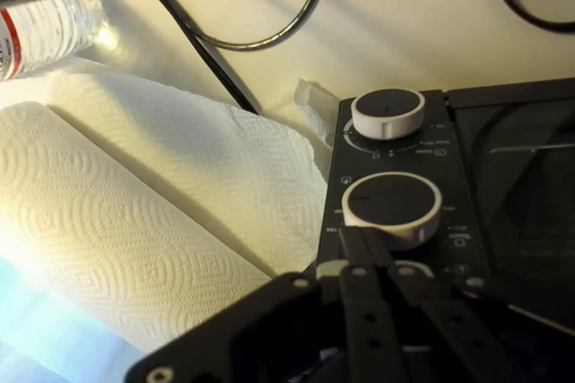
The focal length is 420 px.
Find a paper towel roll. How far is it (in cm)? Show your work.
Location: (36, 193)
Opposite edges: (53, 288), (137, 178)
Apparent span = sqrt((137 - 53)**2 + (288 - 178)**2) = 138 px
Actual span ~ 10.9 cm
Depth = focal length * actual span / apparent span = 420 * 10.9 / 138 = 33.2 cm
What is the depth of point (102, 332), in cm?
41.6
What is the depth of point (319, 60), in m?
0.30
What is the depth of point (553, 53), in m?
0.27
